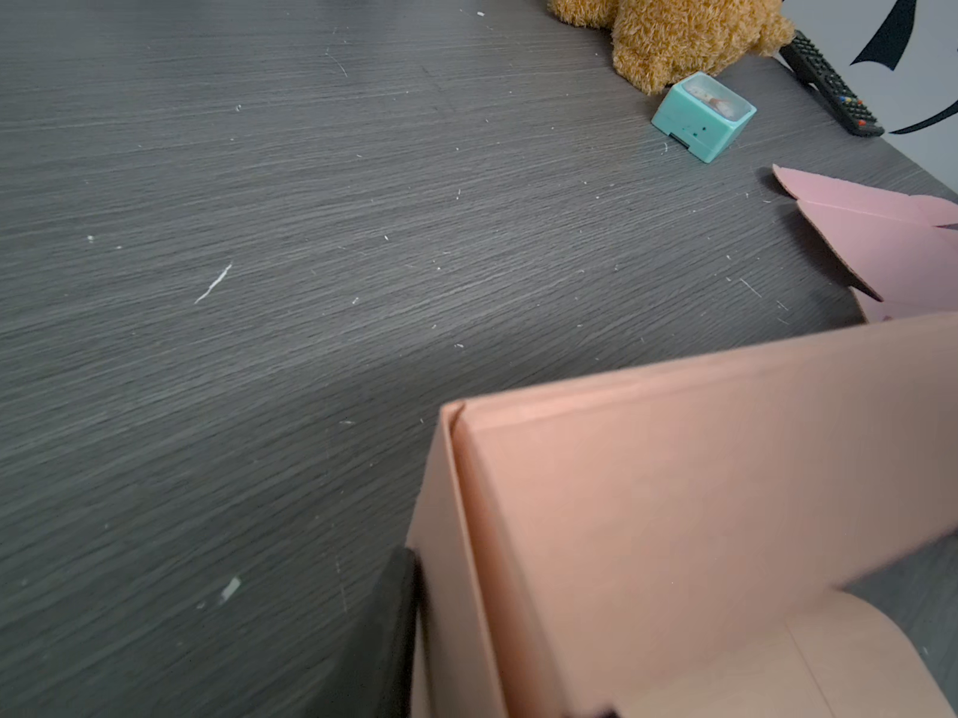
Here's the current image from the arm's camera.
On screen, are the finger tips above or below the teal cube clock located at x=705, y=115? Below
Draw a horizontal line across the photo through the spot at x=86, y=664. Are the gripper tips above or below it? Above
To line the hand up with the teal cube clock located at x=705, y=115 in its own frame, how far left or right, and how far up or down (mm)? Right 201 millimeters, up 95 millimeters
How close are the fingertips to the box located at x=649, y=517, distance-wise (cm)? Approx. 5.3 centimeters
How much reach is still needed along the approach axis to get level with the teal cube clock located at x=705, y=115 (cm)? Approx. 29.4 centimeters
